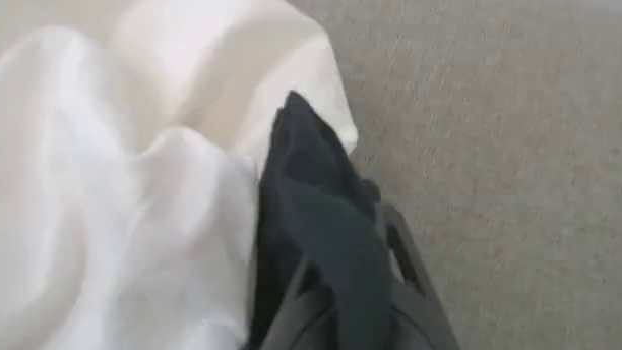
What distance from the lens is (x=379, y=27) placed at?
0.820ft

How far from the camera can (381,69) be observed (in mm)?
236

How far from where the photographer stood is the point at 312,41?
0.179m

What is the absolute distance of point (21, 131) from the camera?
170mm

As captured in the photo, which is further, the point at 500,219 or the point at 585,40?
the point at 585,40

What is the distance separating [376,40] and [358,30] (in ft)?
0.036

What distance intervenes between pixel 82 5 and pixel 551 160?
0.643 ft

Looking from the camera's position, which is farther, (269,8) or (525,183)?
(525,183)

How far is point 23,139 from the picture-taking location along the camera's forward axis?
170 mm

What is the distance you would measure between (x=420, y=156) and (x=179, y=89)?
0.101 metres

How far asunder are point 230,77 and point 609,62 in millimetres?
195

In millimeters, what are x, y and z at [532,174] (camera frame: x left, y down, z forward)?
(-94, 0, 207)

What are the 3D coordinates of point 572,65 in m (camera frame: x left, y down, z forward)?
(-0.132, -0.055, 0.241)

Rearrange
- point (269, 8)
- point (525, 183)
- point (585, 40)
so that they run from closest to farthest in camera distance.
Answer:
point (269, 8)
point (525, 183)
point (585, 40)

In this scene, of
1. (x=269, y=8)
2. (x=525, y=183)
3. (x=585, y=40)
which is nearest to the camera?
(x=269, y=8)

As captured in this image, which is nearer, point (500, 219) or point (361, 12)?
point (500, 219)

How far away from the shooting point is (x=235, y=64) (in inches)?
6.89

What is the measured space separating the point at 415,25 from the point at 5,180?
0.617ft

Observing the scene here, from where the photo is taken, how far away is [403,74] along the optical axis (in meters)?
0.234

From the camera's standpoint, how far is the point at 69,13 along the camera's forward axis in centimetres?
18.3

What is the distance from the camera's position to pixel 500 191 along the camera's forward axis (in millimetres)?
203

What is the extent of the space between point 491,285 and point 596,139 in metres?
0.091

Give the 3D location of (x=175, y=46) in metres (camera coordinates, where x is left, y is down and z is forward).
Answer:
(0.047, -0.045, 0.178)
